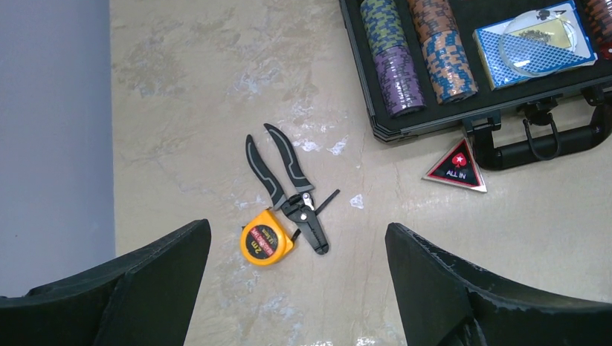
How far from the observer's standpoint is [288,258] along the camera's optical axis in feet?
1.28

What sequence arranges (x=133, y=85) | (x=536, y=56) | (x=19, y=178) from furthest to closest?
(x=133, y=85) → (x=19, y=178) → (x=536, y=56)

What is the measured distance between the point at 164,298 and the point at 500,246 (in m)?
0.35

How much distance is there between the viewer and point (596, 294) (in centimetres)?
31.4

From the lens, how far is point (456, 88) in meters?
0.31

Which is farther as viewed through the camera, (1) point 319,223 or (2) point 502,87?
(1) point 319,223

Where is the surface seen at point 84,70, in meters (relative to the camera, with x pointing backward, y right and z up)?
(-0.469, -0.322, 0.148)

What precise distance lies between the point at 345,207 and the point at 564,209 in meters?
0.23

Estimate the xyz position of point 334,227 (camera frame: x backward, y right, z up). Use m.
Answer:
(-0.383, 0.034, -0.065)

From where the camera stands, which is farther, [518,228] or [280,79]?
[280,79]

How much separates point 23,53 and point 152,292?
455 mm

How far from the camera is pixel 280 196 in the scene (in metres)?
0.39

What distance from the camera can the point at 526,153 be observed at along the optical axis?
32.8 centimetres

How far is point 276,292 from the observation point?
38.7cm

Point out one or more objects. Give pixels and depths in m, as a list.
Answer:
- yellow tape measure [265, 243]: 0.378 m
- handle [543, 139]: 0.325 m

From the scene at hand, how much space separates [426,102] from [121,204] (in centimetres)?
42.1

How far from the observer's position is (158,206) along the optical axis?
440 millimetres

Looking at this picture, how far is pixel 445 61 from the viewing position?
0.31 metres
